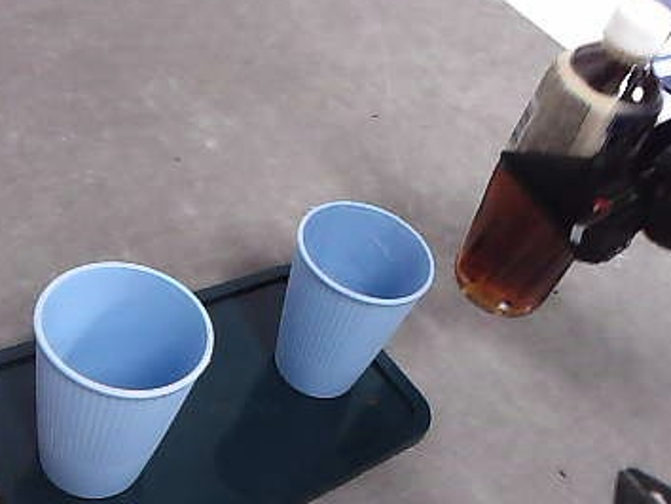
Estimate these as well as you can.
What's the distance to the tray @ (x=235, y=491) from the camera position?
Roughly 48.2 cm
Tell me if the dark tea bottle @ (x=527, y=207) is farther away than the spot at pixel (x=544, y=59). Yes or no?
No
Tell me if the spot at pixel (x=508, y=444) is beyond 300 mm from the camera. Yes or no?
Yes
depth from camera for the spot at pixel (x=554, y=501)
Roughly 55.7 cm
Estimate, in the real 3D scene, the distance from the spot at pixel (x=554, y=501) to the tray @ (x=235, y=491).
Roughly 21.3 cm
